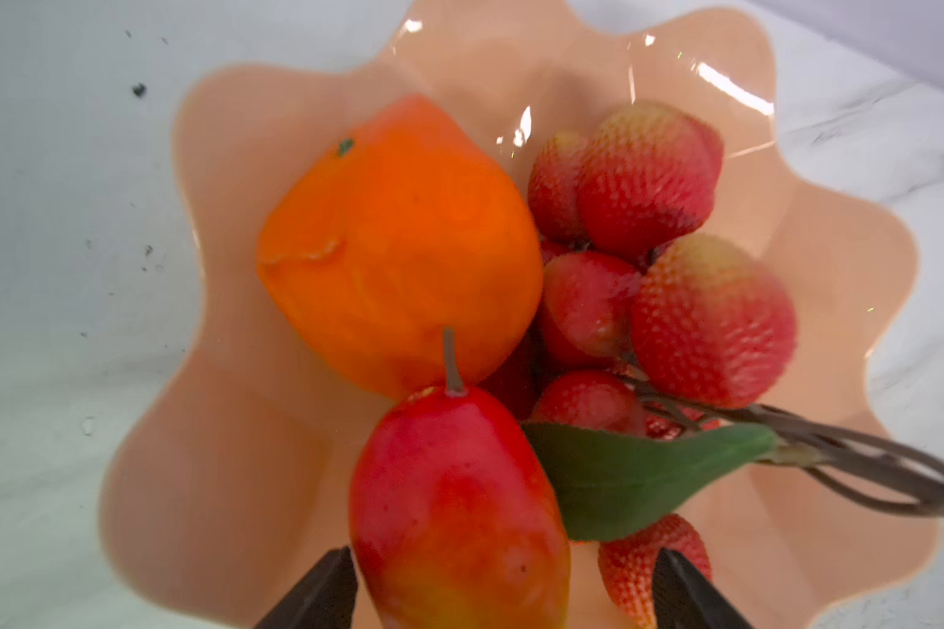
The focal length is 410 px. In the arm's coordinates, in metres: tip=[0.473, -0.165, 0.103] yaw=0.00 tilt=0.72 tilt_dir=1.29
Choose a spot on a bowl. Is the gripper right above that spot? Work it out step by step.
Bowl: pixel (198, 424)
Where the gripper would land: (506, 579)
Gap right in the image ~ -0.075 m
Gap up in the image ~ 0.033 m
Image right, in the arm's axes = (cos(yaw), sin(yaw)) = (cos(0.00), sin(0.00)) = (1.000, 0.000)
Image up, in the arm's axes = (-sin(yaw), cos(yaw)) = (0.000, 1.000)
Move = gap right * image right + gap up * image up = -0.075 * (1.000, 0.000) + 0.033 * (0.000, 1.000) = (-0.075, 0.033) m
Target = tip + move = (0.473, -0.165) + (-0.075, 0.033) = (0.398, -0.132) m
Length of the move = sqrt((-0.075)**2 + 0.033**2) = 0.082 m
Lined up (within 0.02 m)? 0.082 >= 0.02, so no
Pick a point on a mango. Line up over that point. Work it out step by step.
Mango: pixel (459, 538)
Where the gripper would land: (506, 579)
Gap right in the image ~ -0.013 m
Gap up in the image ~ 0.011 m
Image right, in the arm's axes = (cos(yaw), sin(yaw)) = (cos(0.00), sin(0.00)) = (1.000, 0.000)
Image up, in the arm's axes = (-sin(yaw), cos(yaw)) = (0.000, 1.000)
Move = gap right * image right + gap up * image up = -0.013 * (1.000, 0.000) + 0.011 * (0.000, 1.000) = (-0.013, 0.011) m
Target = tip + move = (0.473, -0.165) + (-0.013, 0.011) = (0.460, -0.154) m
Length of the move = sqrt((-0.013)**2 + 0.011**2) = 0.017 m
Lined up before the move (within 0.02 m)? 0.017 < 0.02, so yes
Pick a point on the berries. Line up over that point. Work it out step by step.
Berries: pixel (709, 319)
Where the gripper would land: (506, 579)
Gap right in the image ~ 0.038 m
Gap up in the image ~ 0.052 m
Image right, in the arm's axes = (cos(yaw), sin(yaw)) = (cos(0.00), sin(0.00)) = (1.000, 0.000)
Image up, in the arm's axes = (-sin(yaw), cos(yaw)) = (0.000, 1.000)
Move = gap right * image right + gap up * image up = 0.038 * (1.000, 0.000) + 0.052 * (0.000, 1.000) = (0.038, 0.052) m
Target = tip + move = (0.473, -0.165) + (0.038, 0.052) = (0.511, -0.113) m
Length of the move = sqrt(0.038**2 + 0.052**2) = 0.064 m
Lined up before the move (within 0.02 m)? 0.064 >= 0.02, so no
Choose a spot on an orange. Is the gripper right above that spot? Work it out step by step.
Orange: pixel (396, 247)
Where the gripper would land: (506, 579)
Gap right in the image ~ -0.028 m
Gap up in the image ~ 0.066 m
Image right, in the arm's axes = (cos(yaw), sin(yaw)) = (cos(0.00), sin(0.00)) = (1.000, 0.000)
Image up, in the arm's axes = (-sin(yaw), cos(yaw)) = (0.000, 1.000)
Move = gap right * image right + gap up * image up = -0.028 * (1.000, 0.000) + 0.066 * (0.000, 1.000) = (-0.028, 0.066) m
Target = tip + move = (0.473, -0.165) + (-0.028, 0.066) = (0.445, -0.099) m
Length of the move = sqrt((-0.028)**2 + 0.066**2) = 0.072 m
Lined up (within 0.02 m)? 0.072 >= 0.02, so no
